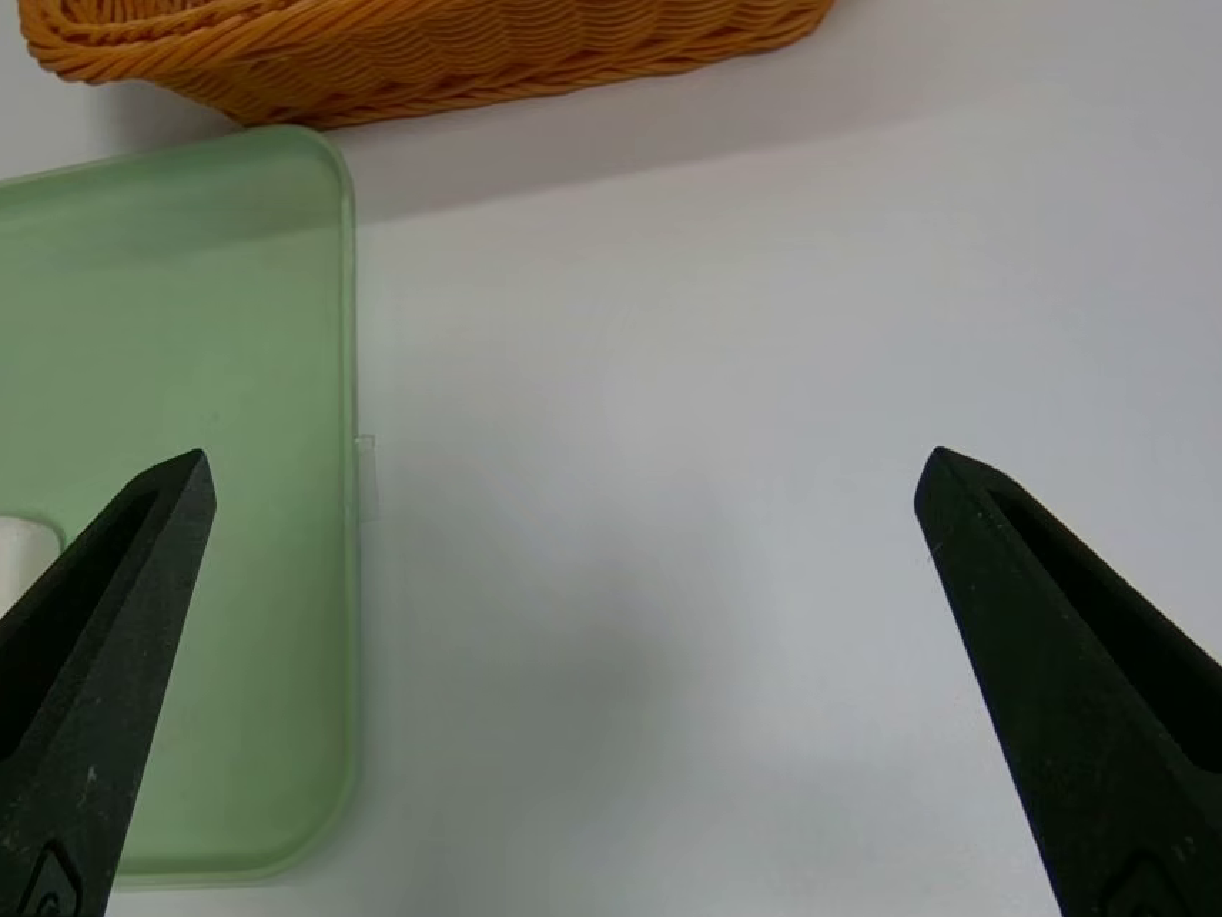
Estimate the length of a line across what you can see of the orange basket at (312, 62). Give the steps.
Real size ~ 22.3 cm
Opposite edges: (42, 64), (706, 64)
Size in pixels = 706 - 42 = 664 px
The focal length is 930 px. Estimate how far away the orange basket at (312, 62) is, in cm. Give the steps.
Distance from the camera = focal length * real size / size in pixels = 930 * 22.3 / 664 = 31.2 cm
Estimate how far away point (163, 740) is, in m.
0.299
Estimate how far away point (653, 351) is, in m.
0.306
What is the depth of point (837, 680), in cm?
26.2
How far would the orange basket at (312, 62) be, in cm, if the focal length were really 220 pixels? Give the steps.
Distance from the camera = focal length * real size / size in pixels = 220 * 22.3 / 664 = 7.4 cm
